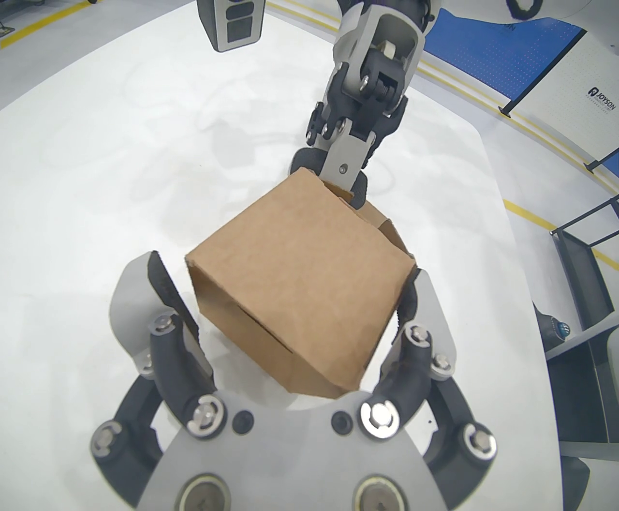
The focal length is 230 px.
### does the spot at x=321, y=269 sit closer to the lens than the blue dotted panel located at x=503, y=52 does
Yes.

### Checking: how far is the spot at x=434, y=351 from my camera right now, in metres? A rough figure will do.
Around 0.08 metres.

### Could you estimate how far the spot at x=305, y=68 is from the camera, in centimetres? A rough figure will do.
The spot at x=305, y=68 sits about 35 centimetres away.

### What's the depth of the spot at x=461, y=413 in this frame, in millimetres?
Close to 68 millimetres.

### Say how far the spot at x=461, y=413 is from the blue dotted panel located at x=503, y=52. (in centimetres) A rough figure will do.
My estimate is 339 centimetres.

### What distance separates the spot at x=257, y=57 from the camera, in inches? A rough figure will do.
It's about 13 inches away.

